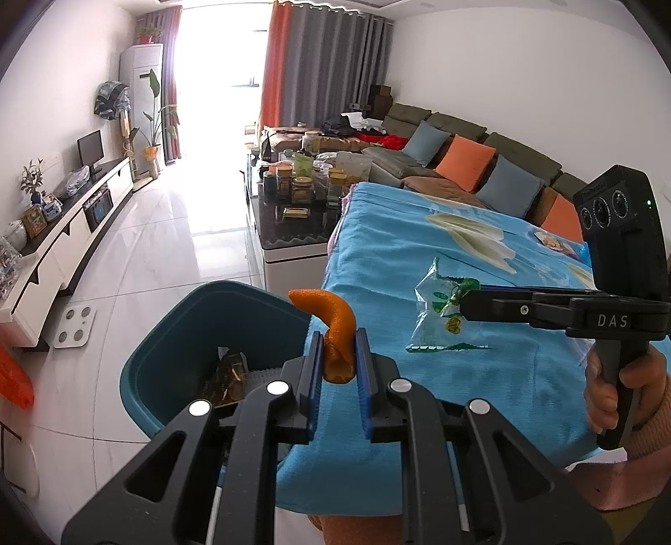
### Figure out whether point x=242, y=148 or point x=279, y=93 is nearer the camera.
Point x=279, y=93.

### depth of point x=202, y=125
No need to be exact.
2.8 m.

### Checking: how far is point x=223, y=123 from my camera right now? No need to be exact.
2.9 m.

### Between point x=331, y=137 and point x=511, y=236, what's closest to the camera?
Point x=511, y=236.

### How far back from the lens is point x=299, y=107? No need to be exact.
2.9 m.

